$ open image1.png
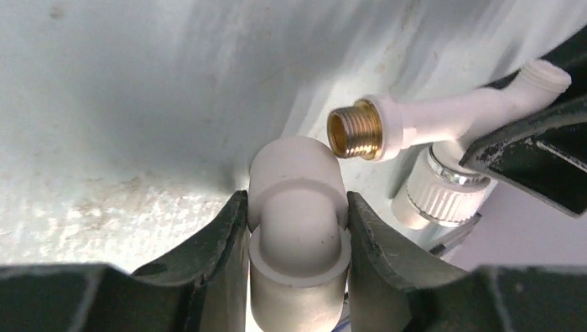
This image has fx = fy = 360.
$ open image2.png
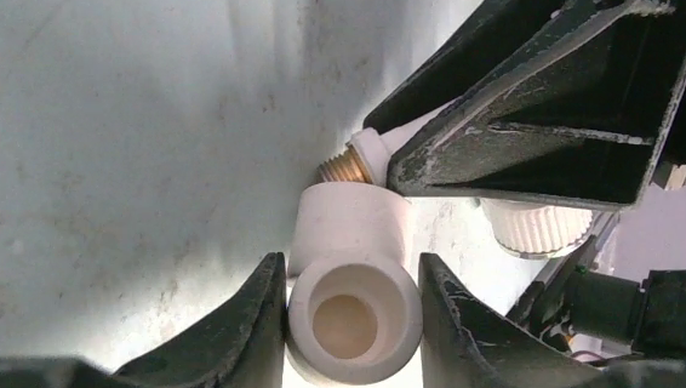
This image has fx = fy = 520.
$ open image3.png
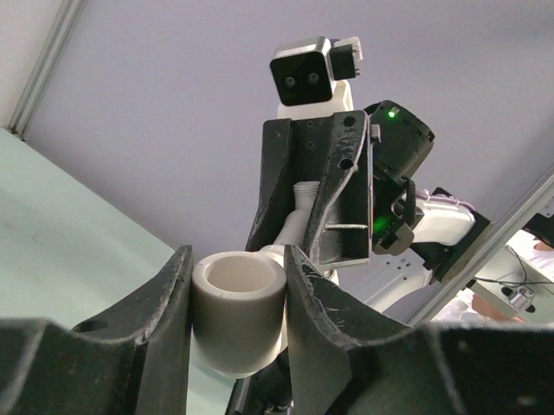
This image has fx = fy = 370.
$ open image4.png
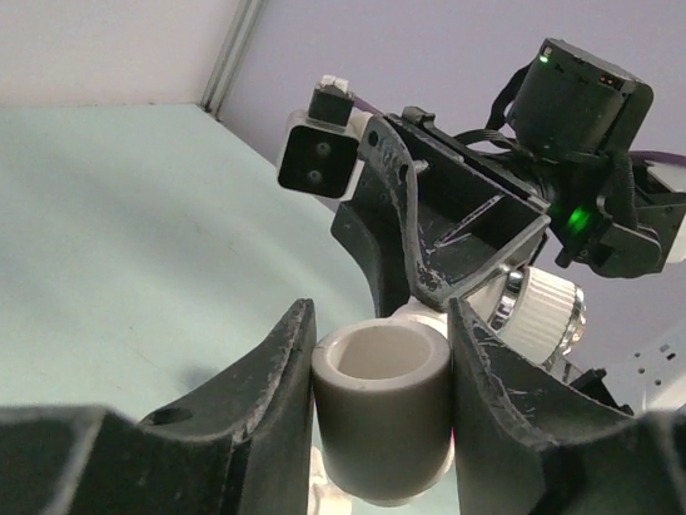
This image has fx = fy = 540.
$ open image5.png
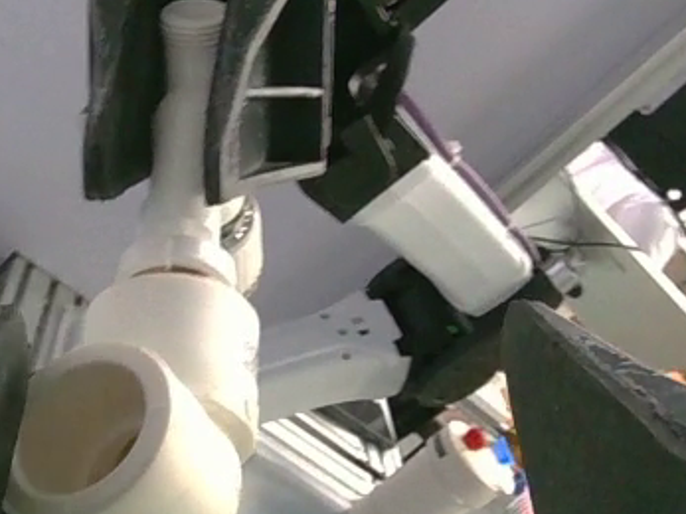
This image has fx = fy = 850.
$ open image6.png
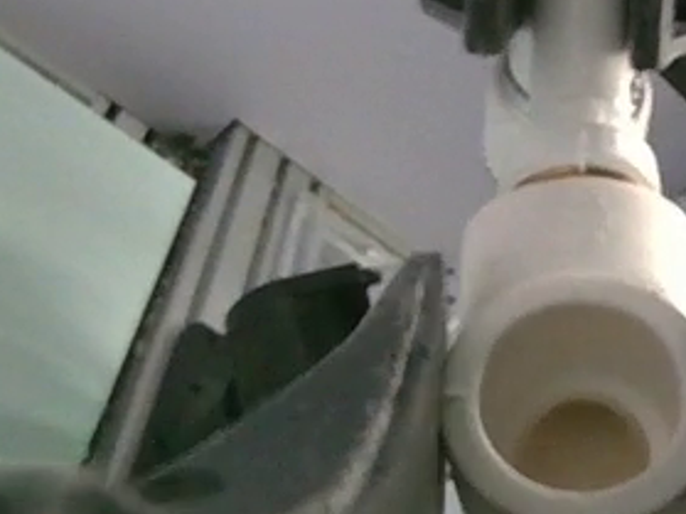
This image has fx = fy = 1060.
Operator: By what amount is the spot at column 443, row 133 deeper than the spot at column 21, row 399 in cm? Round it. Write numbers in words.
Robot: twenty-four centimetres
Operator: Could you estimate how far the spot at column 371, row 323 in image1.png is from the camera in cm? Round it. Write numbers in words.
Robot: eight centimetres
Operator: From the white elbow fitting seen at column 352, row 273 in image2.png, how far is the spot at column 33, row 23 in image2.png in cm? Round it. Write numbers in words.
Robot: nine centimetres
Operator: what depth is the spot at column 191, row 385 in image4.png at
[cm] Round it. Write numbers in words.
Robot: forty-nine centimetres
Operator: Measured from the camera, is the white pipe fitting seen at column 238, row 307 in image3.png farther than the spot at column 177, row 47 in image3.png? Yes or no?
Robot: no
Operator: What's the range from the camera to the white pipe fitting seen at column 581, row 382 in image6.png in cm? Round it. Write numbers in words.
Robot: twelve centimetres
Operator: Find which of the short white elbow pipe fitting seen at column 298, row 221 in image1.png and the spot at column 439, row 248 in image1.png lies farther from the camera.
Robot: the spot at column 439, row 248 in image1.png
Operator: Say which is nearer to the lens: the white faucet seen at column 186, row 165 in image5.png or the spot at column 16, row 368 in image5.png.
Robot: the spot at column 16, row 368 in image5.png
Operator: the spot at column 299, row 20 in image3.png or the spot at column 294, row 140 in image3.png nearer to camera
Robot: the spot at column 294, row 140 in image3.png
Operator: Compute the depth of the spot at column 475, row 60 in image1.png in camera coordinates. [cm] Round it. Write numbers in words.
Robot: twenty-five centimetres
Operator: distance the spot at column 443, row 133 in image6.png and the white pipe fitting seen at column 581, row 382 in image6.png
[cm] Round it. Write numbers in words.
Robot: seventy-one centimetres
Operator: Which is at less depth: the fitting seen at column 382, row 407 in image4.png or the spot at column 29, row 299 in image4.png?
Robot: the fitting seen at column 382, row 407 in image4.png
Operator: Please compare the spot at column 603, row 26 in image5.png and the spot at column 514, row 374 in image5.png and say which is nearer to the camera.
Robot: the spot at column 514, row 374 in image5.png
